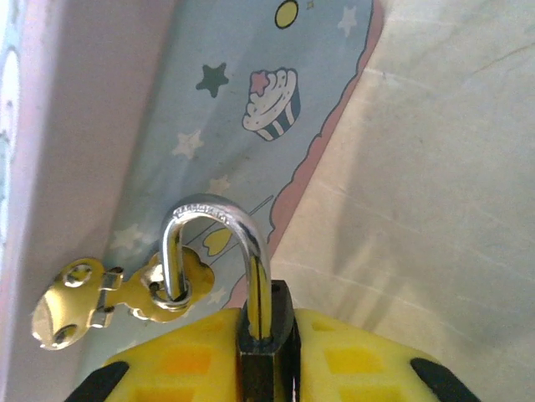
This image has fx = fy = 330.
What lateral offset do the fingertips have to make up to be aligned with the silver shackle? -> Left 0.4 inches
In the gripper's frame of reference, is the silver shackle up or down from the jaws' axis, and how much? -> Up 1.5 inches
